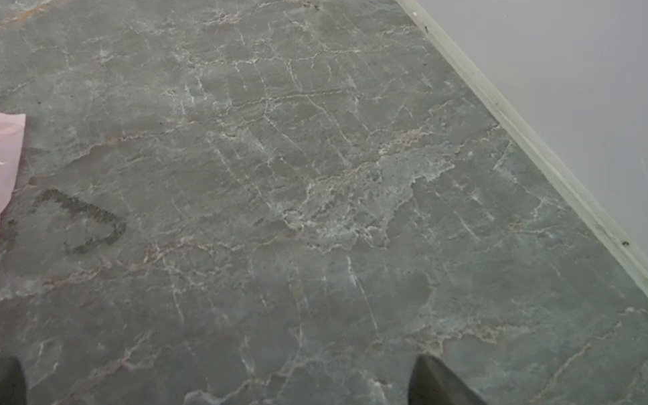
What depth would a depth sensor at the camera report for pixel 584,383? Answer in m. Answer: 0.201 meters
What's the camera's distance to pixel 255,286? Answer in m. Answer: 0.183 meters
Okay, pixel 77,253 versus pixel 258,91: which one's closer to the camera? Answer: pixel 77,253
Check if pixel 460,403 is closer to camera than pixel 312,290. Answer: yep
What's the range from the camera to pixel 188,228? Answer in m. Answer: 0.188 meters
